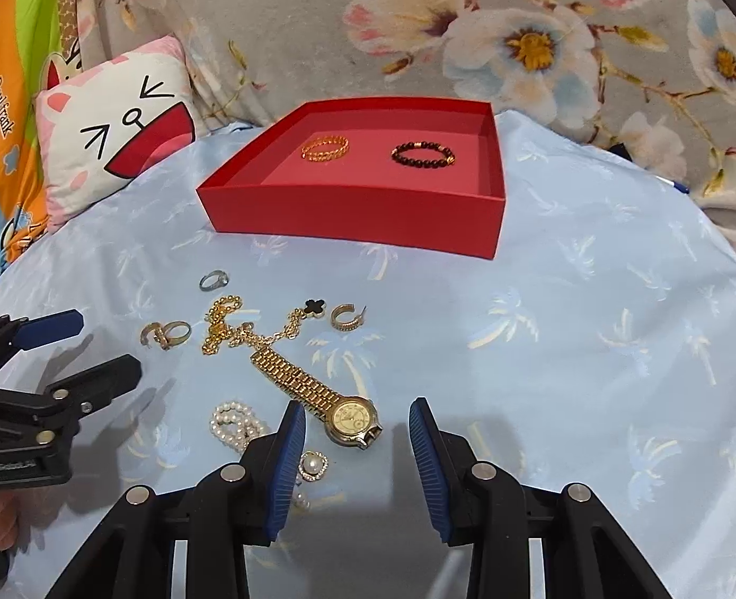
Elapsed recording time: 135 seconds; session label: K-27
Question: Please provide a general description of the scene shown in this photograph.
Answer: Several pieces of jewellery, including gold-coloured and pearl-like items, lie on a light blue cloth with a pale palm tree pattern, and an open box containing two bracelets sits behind them. A cushion with a cartoon face and a floral fabric are visible in the background. Dark gripper jaws with blue pads extend into the view from the bottom and left edges.

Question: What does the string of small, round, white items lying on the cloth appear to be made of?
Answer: It appears to be made of pearls or pearl-like beads.

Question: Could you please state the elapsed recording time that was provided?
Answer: The elapsed recording time provided is 135 seconds.

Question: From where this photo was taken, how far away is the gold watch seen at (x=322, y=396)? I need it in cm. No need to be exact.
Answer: 15

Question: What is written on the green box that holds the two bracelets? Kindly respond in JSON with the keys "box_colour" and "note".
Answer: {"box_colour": "red", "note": "The box holding the two bracelets is red rather than green, and no writing is visible on it."}

